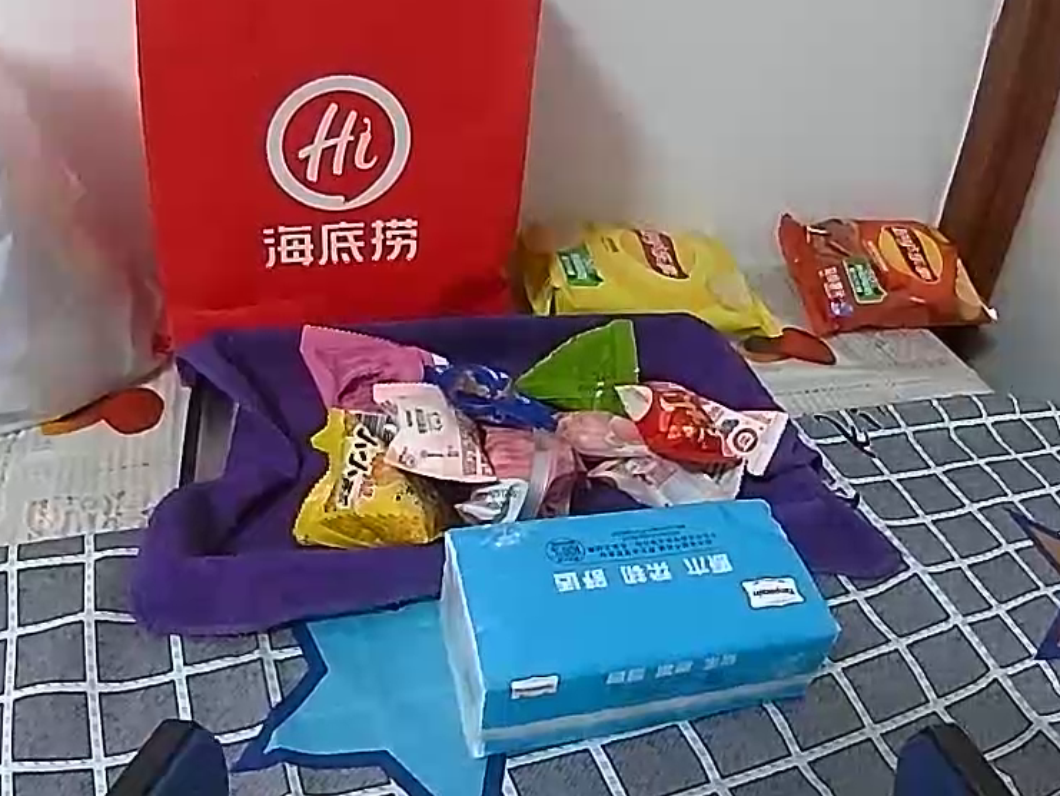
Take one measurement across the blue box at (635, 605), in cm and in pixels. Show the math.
Real span ≈ 9.3 cm
Edges: (618, 513), (657, 723)
Apparent span = √((657 − 618)² + (723 − 513)²) = 214 px
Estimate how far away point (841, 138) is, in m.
0.696
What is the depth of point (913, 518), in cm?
50.4
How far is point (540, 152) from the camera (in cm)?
63.3
